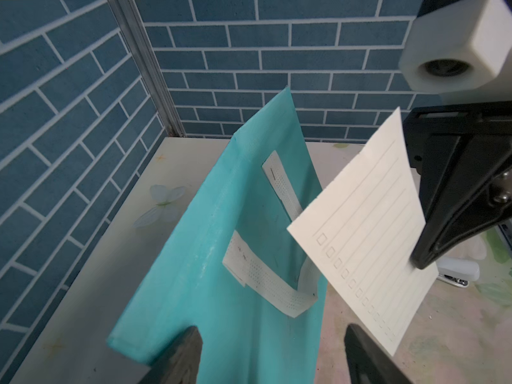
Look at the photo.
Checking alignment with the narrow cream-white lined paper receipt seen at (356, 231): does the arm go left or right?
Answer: right
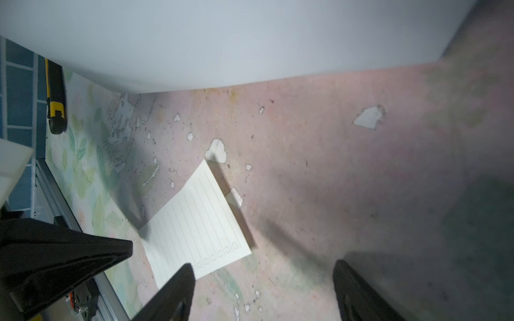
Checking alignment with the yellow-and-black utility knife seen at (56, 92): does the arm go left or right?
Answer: left
